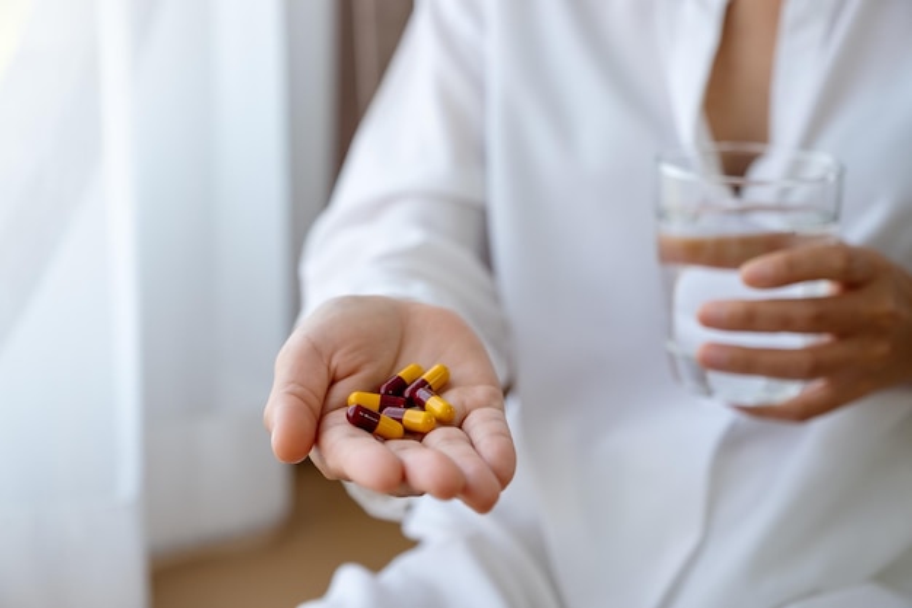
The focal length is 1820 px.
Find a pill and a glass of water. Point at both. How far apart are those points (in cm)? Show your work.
Pill: at (376, 400), depth ≈ 61.2 cm
Glass of water: at (727, 236), depth ≈ 69.2 cm
Gap across the image ≈ 14.3 cm
Depth gap = 69.2 - 61.2 = 8.0 cm
Distance = sqrt(gap across the image^2 + depth gap^2) = sqrt(14.3^2 + 8.0^2) = 16.4 cm
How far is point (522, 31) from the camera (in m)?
0.80
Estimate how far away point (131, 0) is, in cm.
93.8
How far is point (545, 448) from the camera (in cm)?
76.9
